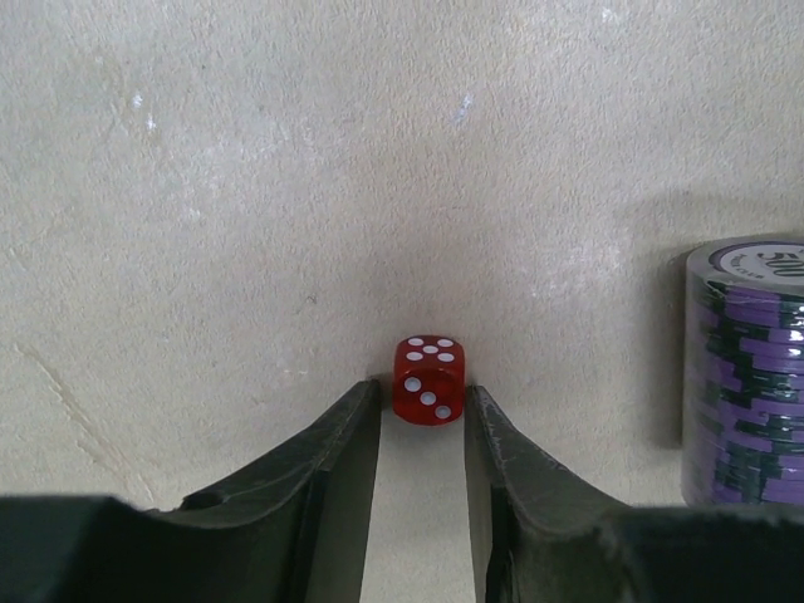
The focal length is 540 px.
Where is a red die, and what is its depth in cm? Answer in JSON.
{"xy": [429, 357], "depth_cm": 13.4}
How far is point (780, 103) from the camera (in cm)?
12.3
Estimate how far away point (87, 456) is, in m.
0.159
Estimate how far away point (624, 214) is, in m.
0.133
